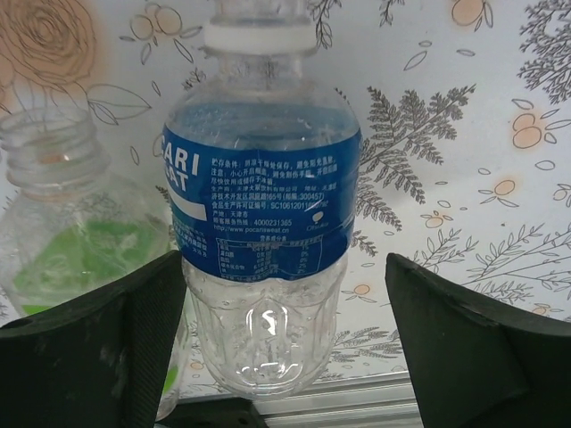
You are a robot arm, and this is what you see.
- camera range gap the aluminium rail at (357, 401) over pixel (43, 69) (inches): 5.3
- pixel (340, 229) vs pixel (200, 362) closest: pixel (340, 229)
- 3D dist the aluminium rail at (357, 401) to the blue-label bottle at (263, 205) (inches): 9.5
